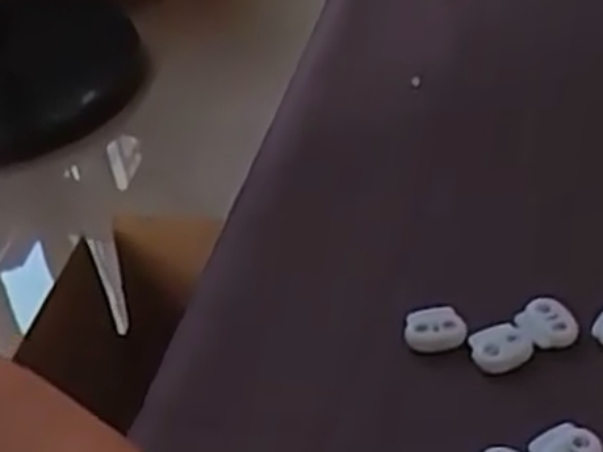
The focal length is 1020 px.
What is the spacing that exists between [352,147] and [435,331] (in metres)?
0.169

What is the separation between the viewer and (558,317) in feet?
1.231

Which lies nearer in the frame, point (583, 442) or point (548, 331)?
point (583, 442)

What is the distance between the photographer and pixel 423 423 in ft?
1.209

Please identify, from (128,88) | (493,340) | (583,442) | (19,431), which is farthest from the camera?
(128,88)

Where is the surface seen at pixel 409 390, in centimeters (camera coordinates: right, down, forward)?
(3.9, 6.0, 37.0)

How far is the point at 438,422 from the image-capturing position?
0.367 metres

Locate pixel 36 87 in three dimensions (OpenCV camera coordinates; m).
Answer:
(-0.427, -0.223, 1.631)

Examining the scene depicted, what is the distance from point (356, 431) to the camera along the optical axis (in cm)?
37.4

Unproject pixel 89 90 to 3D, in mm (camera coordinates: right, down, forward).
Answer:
(-336, -216, 1611)

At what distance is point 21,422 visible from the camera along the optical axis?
298mm

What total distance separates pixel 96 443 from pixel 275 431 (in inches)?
4.09

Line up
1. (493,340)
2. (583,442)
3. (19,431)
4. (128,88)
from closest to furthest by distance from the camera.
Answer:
(19,431), (583,442), (493,340), (128,88)

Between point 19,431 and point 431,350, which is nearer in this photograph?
point 19,431

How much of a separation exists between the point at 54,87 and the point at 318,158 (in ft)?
3.856

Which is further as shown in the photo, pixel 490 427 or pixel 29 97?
pixel 29 97

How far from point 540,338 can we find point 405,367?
1.99 inches

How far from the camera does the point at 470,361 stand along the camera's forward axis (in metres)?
0.369

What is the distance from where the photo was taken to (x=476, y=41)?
0.628 meters

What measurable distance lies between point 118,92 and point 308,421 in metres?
1.285

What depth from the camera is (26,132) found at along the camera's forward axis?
5.520 feet

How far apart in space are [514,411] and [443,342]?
36 mm

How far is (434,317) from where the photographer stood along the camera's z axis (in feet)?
1.239
